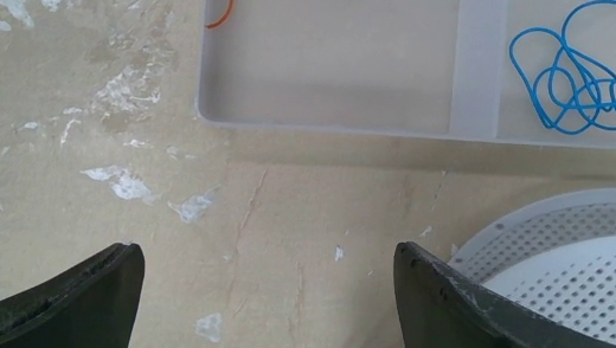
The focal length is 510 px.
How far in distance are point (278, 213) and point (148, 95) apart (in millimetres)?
97

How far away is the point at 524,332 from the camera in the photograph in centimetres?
8.3

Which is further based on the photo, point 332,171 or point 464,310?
point 332,171

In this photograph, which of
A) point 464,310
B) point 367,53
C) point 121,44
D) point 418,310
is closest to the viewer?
point 464,310

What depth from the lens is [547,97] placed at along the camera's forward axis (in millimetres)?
308

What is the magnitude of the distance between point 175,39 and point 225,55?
0.028 meters

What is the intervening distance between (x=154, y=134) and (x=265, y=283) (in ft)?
0.345

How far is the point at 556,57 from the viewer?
0.302 m

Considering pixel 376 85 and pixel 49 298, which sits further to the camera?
pixel 376 85

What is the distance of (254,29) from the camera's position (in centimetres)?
27.6

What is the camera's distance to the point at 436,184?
305 mm

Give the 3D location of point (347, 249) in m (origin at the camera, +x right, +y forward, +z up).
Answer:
(0.023, 0.300, -0.044)

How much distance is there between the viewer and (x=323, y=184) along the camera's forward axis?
11.57 inches

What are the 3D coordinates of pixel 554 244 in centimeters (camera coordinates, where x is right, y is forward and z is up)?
(10.9, 22.7, -3.1)

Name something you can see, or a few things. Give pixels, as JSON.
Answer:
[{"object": "blue cable", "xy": [571, 82]}, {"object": "clear tray", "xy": [482, 23]}]

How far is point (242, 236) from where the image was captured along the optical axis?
0.289 meters

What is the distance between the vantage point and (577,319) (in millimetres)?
218

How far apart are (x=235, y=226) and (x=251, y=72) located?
86mm
